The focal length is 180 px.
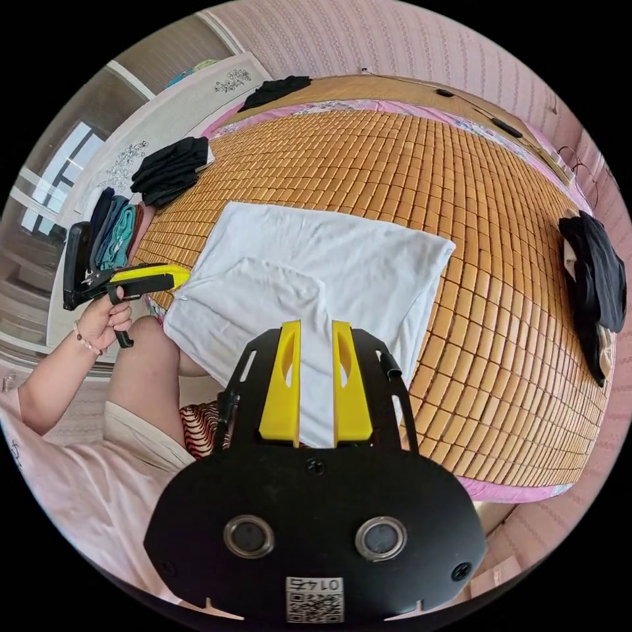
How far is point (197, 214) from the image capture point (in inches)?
15.71

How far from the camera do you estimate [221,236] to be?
1.097 feet

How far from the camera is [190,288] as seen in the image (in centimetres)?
33.8

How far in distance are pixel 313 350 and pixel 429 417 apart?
0.179 meters

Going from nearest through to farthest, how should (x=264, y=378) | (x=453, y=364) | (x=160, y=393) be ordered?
(x=264, y=378) < (x=453, y=364) < (x=160, y=393)

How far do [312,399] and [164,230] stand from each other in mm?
698

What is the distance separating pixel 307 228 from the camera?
0.287 metres

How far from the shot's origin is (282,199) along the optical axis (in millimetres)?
327

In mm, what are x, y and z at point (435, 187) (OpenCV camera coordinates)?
(220, -252, 246)

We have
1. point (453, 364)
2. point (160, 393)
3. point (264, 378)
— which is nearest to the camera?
point (264, 378)

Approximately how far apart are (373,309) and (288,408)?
18.9 centimetres

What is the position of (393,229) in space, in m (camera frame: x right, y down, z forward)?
(0.110, -0.136, 0.236)

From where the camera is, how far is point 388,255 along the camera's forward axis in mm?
238

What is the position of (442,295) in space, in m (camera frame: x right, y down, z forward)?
(0.171, -0.037, 0.216)

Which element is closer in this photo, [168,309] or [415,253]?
[415,253]

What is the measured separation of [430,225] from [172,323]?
1.778 feet

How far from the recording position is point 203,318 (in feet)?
1.025

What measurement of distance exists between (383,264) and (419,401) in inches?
7.34

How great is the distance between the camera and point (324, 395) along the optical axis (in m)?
0.226

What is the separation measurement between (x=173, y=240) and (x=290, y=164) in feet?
1.284

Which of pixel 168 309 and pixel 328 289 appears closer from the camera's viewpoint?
pixel 328 289

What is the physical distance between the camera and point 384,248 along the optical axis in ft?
0.794

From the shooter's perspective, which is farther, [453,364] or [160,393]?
[160,393]
